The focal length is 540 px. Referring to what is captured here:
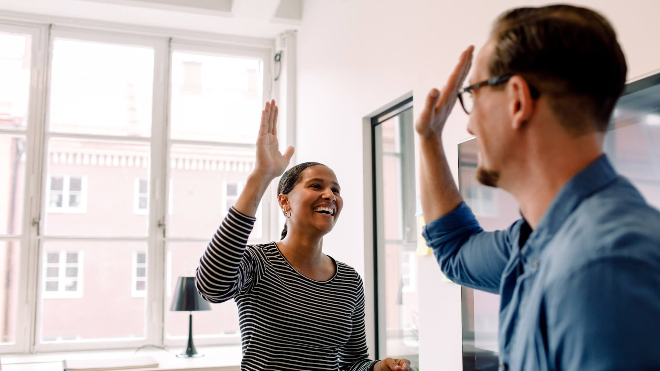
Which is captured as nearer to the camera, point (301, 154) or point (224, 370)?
point (224, 370)

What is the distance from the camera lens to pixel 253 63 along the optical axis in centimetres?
492

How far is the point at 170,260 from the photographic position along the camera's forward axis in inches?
175

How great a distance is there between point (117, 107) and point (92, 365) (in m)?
2.18

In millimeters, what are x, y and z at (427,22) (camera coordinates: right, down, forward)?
(434, -729, 2398)

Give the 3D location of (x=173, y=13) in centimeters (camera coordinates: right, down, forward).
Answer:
(-125, -137, 428)

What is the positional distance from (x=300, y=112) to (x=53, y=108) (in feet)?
6.59

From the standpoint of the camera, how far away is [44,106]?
4.30 meters

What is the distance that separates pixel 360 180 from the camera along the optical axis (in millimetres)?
3145

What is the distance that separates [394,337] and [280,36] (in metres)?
2.90

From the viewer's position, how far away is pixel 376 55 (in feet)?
9.62

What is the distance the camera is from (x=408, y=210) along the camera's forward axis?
2.74m

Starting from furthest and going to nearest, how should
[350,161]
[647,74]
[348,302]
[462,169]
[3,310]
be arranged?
[3,310], [350,161], [462,169], [348,302], [647,74]

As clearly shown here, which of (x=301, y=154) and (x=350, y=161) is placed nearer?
(x=350, y=161)

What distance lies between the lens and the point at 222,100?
480 centimetres

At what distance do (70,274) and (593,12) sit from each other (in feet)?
14.2

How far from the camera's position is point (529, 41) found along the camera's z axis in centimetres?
71

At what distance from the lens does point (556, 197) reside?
0.67 meters

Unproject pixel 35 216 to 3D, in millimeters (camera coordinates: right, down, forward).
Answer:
(-2285, 244, 4168)

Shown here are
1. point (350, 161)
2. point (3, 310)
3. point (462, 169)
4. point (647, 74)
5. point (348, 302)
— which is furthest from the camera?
point (3, 310)

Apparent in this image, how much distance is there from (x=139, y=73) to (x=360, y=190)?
2527 millimetres

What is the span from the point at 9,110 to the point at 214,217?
182 centimetres
